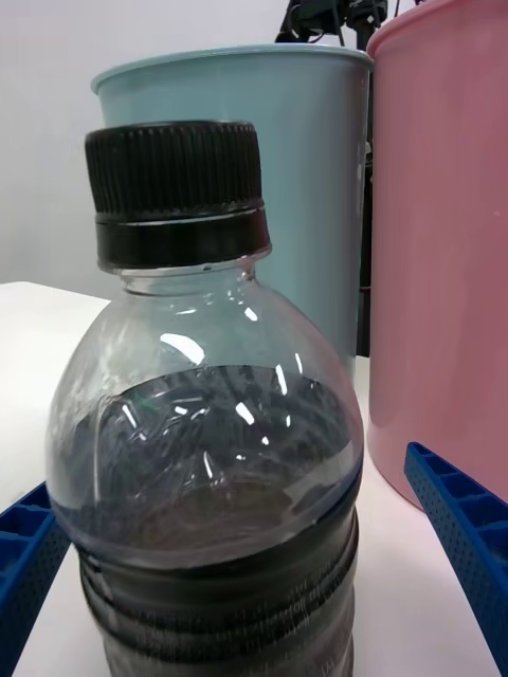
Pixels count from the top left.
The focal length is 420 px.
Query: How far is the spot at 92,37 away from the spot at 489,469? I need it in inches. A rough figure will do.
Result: The spot at 92,37 and the spot at 489,469 sit about 64in from each other.
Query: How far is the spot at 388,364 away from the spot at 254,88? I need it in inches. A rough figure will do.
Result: The spot at 388,364 and the spot at 254,88 sit about 6in from each other.
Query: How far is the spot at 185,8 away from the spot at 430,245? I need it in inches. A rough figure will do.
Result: The spot at 185,8 and the spot at 430,245 sit about 71in from each other.
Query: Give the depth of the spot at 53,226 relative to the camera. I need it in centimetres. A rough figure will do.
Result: Looking through the camera, the spot at 53,226 is about 133cm away.
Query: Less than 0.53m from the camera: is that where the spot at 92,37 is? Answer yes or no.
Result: No
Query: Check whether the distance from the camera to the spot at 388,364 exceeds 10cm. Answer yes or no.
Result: Yes
